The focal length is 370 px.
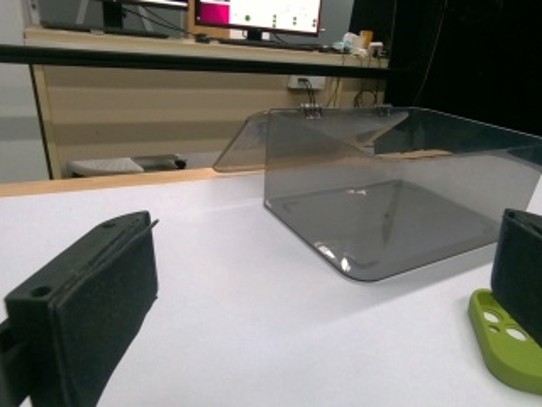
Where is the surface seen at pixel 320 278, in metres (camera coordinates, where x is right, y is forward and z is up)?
(0.038, 0.277, -0.057)

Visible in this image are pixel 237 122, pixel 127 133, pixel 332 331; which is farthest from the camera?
pixel 237 122

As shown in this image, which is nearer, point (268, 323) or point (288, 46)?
point (268, 323)

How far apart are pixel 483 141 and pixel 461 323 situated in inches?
9.06

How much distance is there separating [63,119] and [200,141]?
493 millimetres

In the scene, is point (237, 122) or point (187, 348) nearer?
point (187, 348)

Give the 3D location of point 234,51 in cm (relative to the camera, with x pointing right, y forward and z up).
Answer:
(-13.6, 138.6, 57.1)

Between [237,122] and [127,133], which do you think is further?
[237,122]

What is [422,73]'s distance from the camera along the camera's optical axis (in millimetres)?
1421

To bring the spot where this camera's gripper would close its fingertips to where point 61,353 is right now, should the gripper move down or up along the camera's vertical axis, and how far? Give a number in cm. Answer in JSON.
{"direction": "down", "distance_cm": 1.7}

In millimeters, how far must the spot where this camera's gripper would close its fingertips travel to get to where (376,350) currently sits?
138

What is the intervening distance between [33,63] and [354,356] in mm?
1038

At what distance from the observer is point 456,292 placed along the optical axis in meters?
0.272

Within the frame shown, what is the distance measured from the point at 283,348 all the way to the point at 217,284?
73mm

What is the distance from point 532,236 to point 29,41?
54.84 inches

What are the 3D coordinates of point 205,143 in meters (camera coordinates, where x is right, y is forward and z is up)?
(-0.270, 1.546, 0.251)

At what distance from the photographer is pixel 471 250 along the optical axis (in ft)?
1.089

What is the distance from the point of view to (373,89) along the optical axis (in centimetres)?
174.6

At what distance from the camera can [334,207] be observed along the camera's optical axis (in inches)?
10.86

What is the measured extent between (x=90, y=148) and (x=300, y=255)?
1.273 m

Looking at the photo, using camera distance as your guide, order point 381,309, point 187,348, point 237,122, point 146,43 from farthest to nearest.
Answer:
point 237,122, point 146,43, point 381,309, point 187,348

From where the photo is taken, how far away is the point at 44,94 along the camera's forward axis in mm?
1207

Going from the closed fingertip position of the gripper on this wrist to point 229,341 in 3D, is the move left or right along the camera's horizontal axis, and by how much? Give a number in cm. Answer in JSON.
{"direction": "left", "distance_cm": 3.8}

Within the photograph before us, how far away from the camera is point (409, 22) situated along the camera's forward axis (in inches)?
54.02

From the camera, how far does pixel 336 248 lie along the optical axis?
282mm

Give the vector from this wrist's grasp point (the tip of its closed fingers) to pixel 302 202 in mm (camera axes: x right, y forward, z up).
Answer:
(13, 202, 8)

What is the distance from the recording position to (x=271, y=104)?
1584mm
